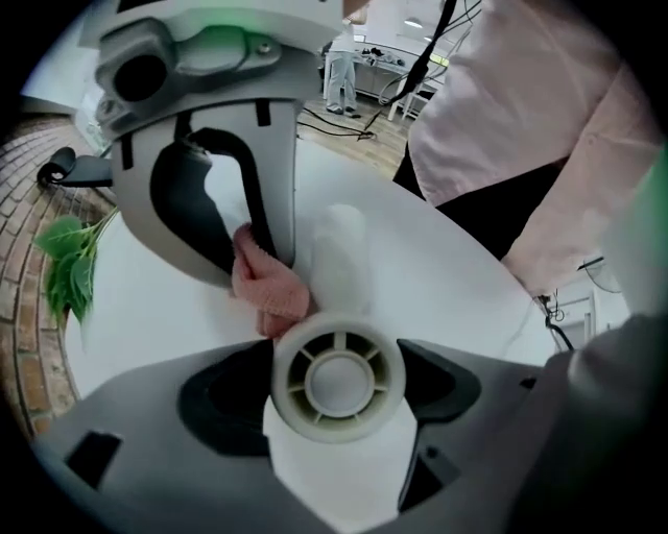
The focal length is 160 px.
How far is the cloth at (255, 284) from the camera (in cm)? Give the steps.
Physical size ≈ 2.8 cm
Edge pixels: (238, 298), (283, 265)
Size in the image = √((283 - 238)² + (298 - 265)²) = 56 px
Depth = focal length × physical size / size in the image = 160 × 2.8 / 56 = 8.0 cm
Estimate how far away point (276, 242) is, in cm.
8.3
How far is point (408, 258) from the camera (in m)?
0.137
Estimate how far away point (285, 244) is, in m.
0.086
